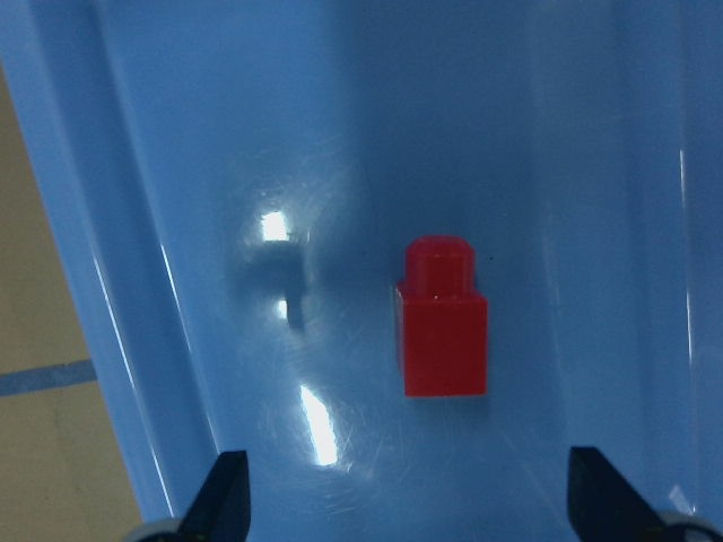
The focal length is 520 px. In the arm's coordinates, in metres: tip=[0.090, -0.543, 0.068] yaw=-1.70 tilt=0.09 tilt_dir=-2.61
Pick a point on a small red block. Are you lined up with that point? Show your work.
Small red block: at (443, 322)
Going straight down, the gripper lands at: (384, 373)
Gap right in the picture ≈ 0.019 m
Gap up in the picture ≈ 0.032 m
Picture right, in the arm's axes = (cos(yaw), sin(yaw)) = (cos(-1.70), sin(-1.70)) = (-0.129, -0.992)
Picture up, in the arm's axes = (-sin(yaw), cos(yaw)) = (0.992, -0.129)
Move = gap right × picture right + gap up × picture up = 0.019 × (-0.129, -0.992) + 0.032 × (0.992, -0.129) = (0.029, -0.023) m
New position = tip + move = (0.090, -0.543) + (0.029, -0.023) = (0.119, -0.566) m
Distance to move = √(0.029² + (-0.023)²) = 0.037 m
Lined up (within 0.02 m)? 0.037 ≥ 0.02, so no
